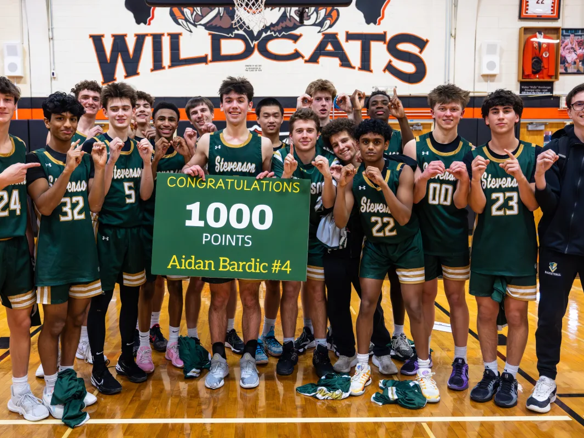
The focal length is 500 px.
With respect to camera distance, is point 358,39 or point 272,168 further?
point 358,39

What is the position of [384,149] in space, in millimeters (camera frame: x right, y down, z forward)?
(694, -520, 3761)

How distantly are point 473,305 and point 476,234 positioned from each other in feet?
9.60

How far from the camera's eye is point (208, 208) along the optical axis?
3.71 metres

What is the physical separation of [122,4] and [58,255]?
8.87 metres

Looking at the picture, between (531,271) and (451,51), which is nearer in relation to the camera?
(531,271)

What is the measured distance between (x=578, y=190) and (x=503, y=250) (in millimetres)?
620

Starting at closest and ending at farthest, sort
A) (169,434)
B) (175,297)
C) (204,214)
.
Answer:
(169,434) < (204,214) < (175,297)

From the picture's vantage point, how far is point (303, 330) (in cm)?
474

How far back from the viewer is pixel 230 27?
35.1 ft

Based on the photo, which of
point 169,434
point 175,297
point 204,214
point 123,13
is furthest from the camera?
point 123,13

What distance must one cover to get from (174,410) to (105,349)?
62.2 inches

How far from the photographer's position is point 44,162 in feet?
10.8

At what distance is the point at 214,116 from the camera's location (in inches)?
426

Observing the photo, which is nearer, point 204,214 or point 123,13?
point 204,214

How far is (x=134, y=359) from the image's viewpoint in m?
4.02

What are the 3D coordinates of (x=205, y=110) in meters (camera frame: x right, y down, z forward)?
(-0.89, -1.11, 5.08)

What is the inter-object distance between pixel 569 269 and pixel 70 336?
3493mm

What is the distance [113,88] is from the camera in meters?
3.78

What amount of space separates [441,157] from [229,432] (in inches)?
96.8

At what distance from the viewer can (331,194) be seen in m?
3.73

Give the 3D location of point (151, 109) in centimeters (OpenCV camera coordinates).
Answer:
(-132, -103, 466)

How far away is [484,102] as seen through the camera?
3.74m
